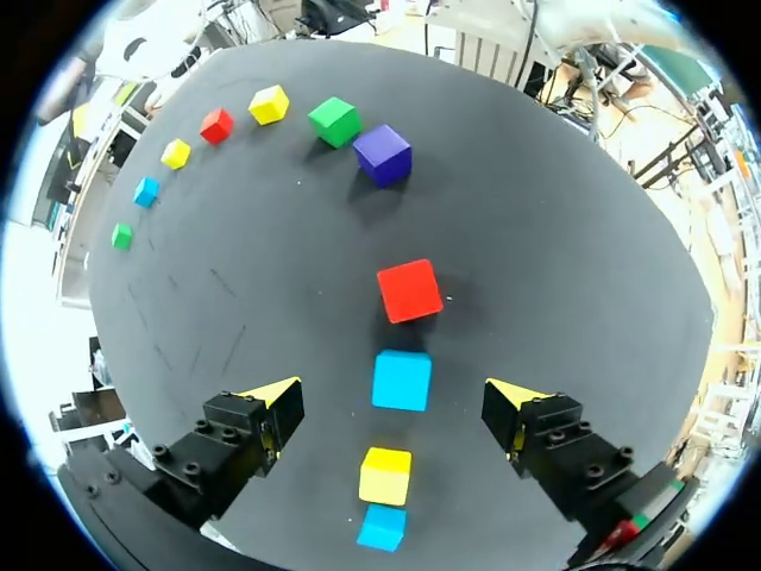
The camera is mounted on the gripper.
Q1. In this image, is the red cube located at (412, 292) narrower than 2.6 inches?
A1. Yes

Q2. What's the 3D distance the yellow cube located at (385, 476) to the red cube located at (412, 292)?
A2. Straight line: 4.5 inches.

